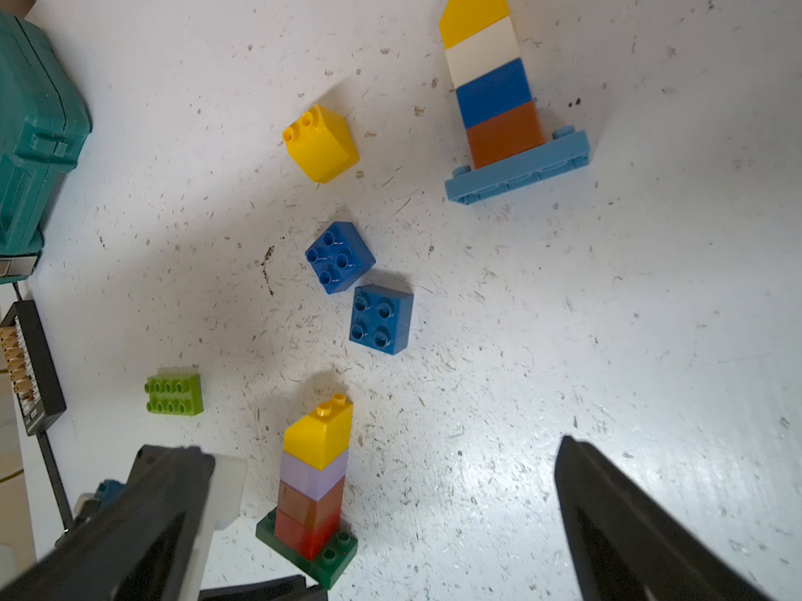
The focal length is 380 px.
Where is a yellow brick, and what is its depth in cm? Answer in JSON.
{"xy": [321, 144], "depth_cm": 23.5}
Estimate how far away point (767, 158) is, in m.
0.158
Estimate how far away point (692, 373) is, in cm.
17.1
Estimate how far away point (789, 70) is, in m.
0.155
